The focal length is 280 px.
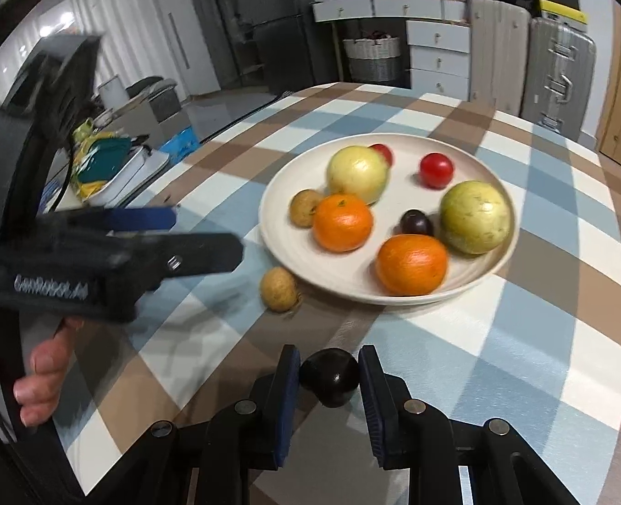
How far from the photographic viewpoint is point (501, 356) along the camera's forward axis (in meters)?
0.128

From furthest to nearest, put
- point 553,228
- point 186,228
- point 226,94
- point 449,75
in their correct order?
point 226,94
point 449,75
point 186,228
point 553,228

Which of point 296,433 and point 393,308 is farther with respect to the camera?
point 393,308

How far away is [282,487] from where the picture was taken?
0.346ft

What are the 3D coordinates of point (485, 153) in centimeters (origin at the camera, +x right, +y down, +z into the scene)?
(20.3, -12.4, 27.3)

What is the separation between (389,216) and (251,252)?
0.368 ft

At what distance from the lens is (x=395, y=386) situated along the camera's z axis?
88 mm

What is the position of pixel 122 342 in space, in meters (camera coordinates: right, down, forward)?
(-0.157, 0.068, 0.186)

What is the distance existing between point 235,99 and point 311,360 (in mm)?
3129

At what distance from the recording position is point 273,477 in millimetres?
110

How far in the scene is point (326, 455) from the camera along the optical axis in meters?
0.114

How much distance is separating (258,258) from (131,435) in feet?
0.540

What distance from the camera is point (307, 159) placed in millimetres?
259

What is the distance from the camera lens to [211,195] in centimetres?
29.5

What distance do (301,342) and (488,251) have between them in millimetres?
133

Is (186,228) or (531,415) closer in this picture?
(531,415)

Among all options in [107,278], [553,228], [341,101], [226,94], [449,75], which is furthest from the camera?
[226,94]

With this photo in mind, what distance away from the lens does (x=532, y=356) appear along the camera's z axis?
0.122 meters

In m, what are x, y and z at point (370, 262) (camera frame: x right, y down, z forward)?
(0.041, 0.007, 0.187)

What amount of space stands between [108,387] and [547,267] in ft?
1.162

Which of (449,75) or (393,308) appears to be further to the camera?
(449,75)

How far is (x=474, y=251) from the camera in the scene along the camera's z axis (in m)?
0.159

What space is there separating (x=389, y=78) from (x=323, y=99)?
1.610m
